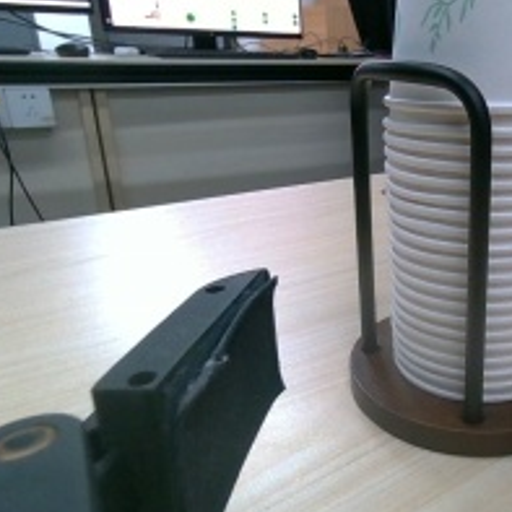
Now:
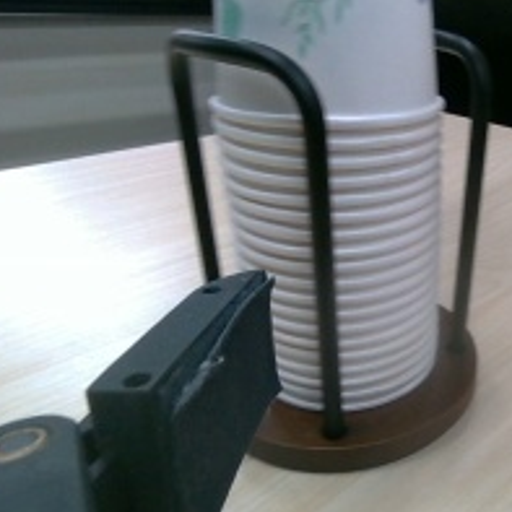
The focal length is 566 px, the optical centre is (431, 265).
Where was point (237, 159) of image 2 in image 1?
[401, 165]
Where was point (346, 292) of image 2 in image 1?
[493, 286]
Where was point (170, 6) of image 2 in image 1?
[302, 74]
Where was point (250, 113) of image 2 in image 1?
[421, 125]
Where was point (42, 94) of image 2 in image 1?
[189, 152]
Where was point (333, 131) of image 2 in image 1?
[492, 139]
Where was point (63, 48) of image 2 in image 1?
[210, 112]
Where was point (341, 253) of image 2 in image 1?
[490, 249]
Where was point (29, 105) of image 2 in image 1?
[178, 161]
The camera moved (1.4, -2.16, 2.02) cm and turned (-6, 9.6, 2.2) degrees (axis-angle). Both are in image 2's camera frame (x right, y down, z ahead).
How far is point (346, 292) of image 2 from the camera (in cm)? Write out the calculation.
Same point in image 1: (493, 286)
Lens distortion: small
With the camera's turn undone = (493, 286) rotated by (6, -9.6, -2.2) degrees = (397, 226)
Parallax in y = 226 − 292 = -66 px
Pixels from centre = 226 − 265 = -39 px
Depth = (focal length × move down − pixels from centre × move ahead) ÷ parallax = (566 × (-2.16) − (-39) × 2.02) ÷ (-66) = (-1222.56 − (-78.78)) ÷ (-66) = -1143.78 ÷ (-66) = 17.3 cm
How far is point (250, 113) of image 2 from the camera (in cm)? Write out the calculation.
Same point in image 1: (421, 125)
Lens distortion: small
With the camera's turn undone = (421, 125) rotated by (6, -9.6, -2.2) degrees = (316, 59)
Parallax in x = 316 − 250 = 66 px
Pixels from centre = 316 − 431 = -115 px
Depth = (focal length × move right − pixels from centre × move ahead) ÷ parallax = (566 × 1.4 − (-115) × 2.02) ÷ 66 = (792.4 − (-232.3)) ÷ 66 = 1024.7 ÷ 66 = 15.5 cm
